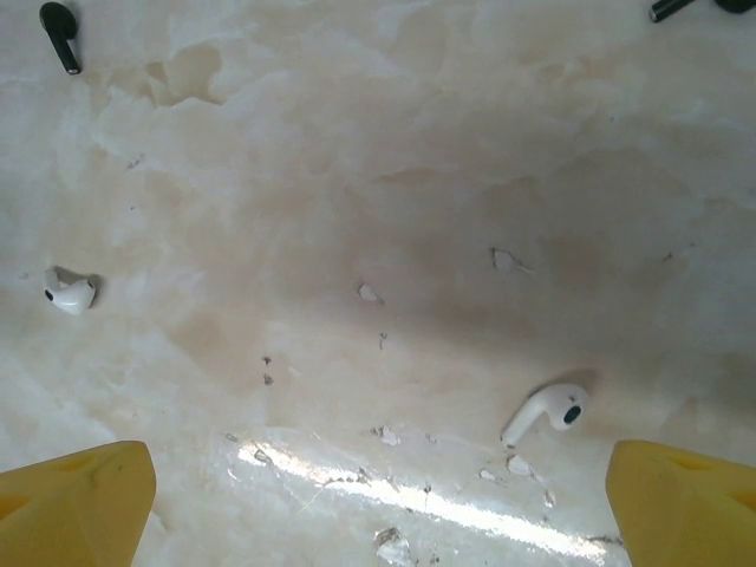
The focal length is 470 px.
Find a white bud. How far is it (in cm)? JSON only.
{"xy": [552, 401], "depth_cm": 15.3}
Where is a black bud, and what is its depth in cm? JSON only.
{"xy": [59, 36], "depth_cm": 21.4}
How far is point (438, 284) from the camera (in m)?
0.172
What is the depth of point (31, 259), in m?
0.228
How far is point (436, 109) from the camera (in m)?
0.173
